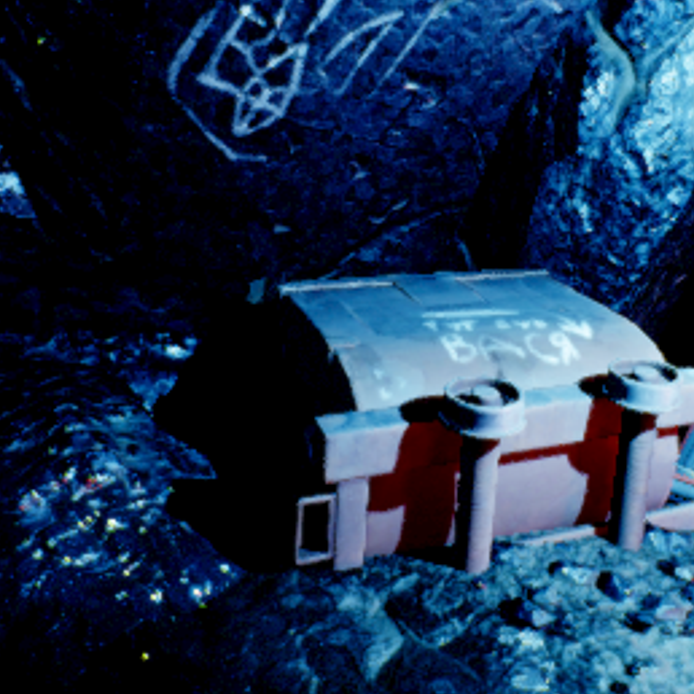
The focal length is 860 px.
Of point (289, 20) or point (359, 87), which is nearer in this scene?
point (289, 20)

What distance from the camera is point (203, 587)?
287 cm

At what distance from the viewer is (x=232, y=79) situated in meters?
3.64

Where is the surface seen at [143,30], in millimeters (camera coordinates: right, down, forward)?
(-803, -1279, 3408)

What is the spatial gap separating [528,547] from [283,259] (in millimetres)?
2016

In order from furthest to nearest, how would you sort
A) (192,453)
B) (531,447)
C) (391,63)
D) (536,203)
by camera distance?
(536,203)
(391,63)
(192,453)
(531,447)

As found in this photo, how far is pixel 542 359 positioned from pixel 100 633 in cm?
169

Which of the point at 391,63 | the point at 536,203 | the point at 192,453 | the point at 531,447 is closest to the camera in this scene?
the point at 531,447

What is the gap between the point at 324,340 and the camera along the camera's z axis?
3.22m

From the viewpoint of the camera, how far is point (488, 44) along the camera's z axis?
146 inches

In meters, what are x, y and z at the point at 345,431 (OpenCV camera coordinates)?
(0.01, 0.24, 2.79)

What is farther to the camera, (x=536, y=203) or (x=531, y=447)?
(x=536, y=203)

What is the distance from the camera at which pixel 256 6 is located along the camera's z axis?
3401mm

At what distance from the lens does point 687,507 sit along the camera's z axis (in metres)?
3.42

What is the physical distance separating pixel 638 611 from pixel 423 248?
2384mm

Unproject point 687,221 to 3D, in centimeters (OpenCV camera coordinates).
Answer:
(167, -61, 399)

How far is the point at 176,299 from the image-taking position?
4060 mm

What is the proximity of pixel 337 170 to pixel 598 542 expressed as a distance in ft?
6.70

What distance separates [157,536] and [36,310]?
1.35m

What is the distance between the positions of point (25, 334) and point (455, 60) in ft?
7.07

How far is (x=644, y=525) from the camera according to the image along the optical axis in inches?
129

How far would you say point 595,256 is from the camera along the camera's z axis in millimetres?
4064

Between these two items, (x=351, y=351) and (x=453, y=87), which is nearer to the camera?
(x=351, y=351)
